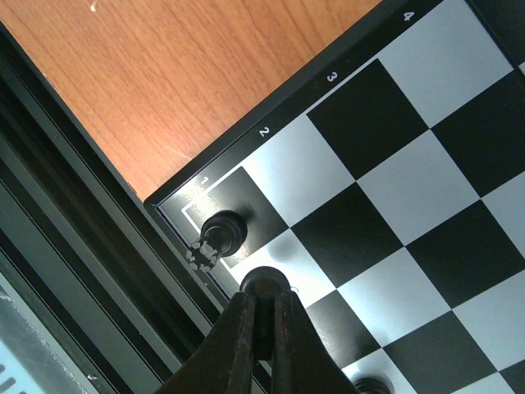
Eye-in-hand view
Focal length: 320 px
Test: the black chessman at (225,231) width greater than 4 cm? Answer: No.
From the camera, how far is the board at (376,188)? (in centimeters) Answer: 12.2
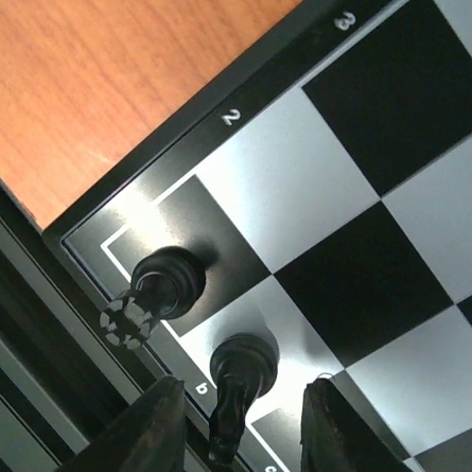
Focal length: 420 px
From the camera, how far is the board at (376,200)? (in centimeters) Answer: 9.7
